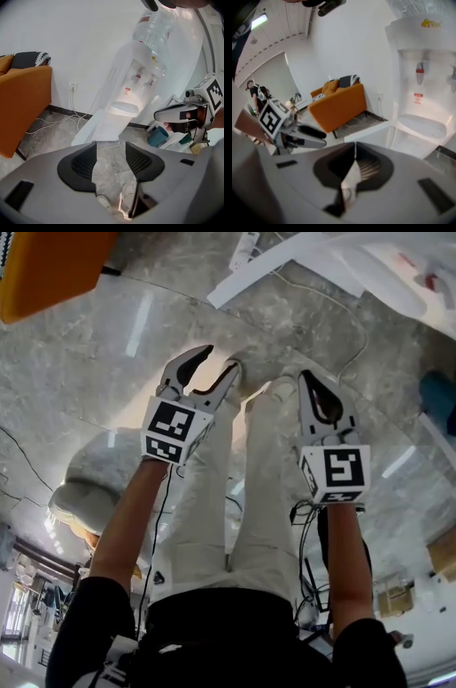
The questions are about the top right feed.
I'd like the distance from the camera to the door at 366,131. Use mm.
About 336 mm.

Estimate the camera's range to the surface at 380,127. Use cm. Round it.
About 33 cm.

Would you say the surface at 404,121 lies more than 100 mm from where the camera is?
Yes.

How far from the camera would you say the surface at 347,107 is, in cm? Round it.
About 79 cm.

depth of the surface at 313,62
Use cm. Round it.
About 209 cm.

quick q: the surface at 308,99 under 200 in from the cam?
Yes.

